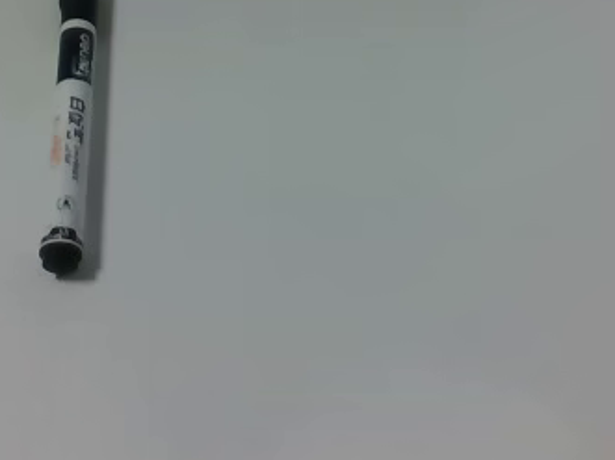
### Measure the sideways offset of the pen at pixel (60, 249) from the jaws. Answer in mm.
Left 67 mm.

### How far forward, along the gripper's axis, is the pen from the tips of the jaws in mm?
247 mm.

